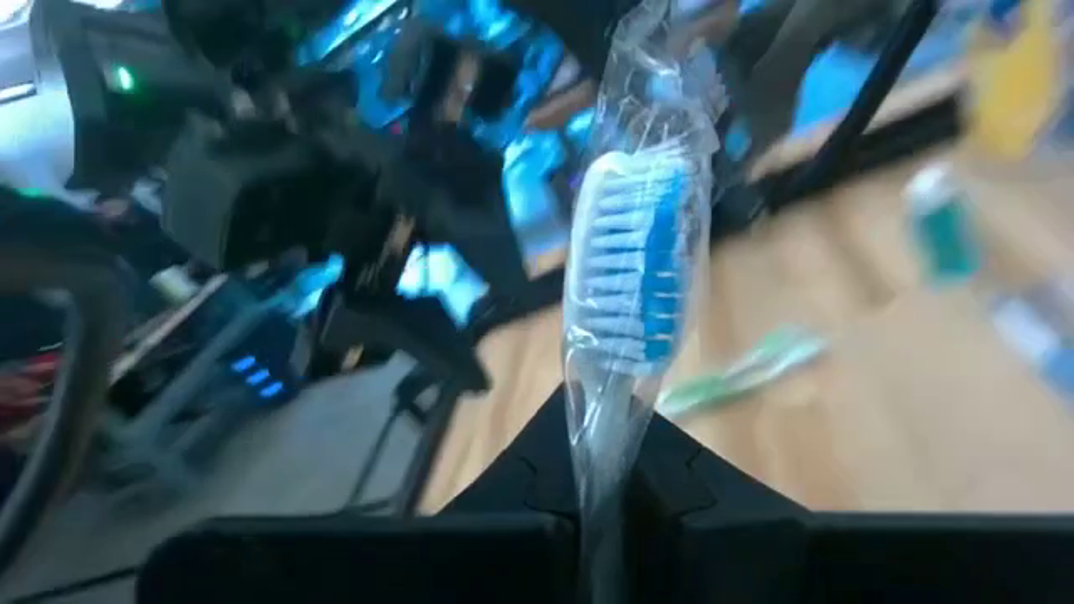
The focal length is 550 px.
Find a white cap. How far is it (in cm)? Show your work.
Position in the image: (933, 187)
Edges: (921, 169), (939, 205)
Span in the image = sqrt((939 - 921)**2 + (205 - 169)**2) = 40 px
Physical span ~ 3.0 cm
Depth = focal length * physical span / span in the image = 550 * 3.0 / 40 = 41.2 cm
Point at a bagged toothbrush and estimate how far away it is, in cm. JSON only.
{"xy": [640, 235], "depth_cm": 6.6}
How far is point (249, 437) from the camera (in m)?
3.449
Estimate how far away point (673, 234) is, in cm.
6.5
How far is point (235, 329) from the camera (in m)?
3.474
